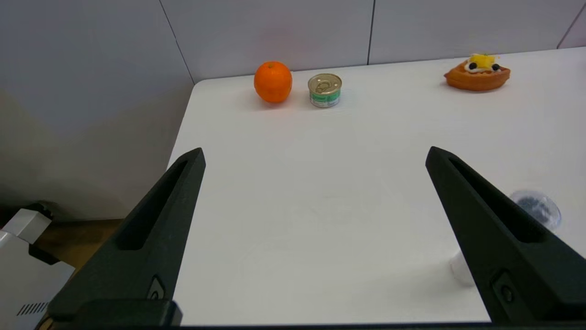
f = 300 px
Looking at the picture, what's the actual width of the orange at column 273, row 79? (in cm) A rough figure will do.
7 centimeters

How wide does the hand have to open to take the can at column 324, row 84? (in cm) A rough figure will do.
6 centimeters

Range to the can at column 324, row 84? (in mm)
572 millimeters

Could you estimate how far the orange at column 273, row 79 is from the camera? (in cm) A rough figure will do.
55 centimeters

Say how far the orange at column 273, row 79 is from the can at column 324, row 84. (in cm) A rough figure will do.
10 centimeters

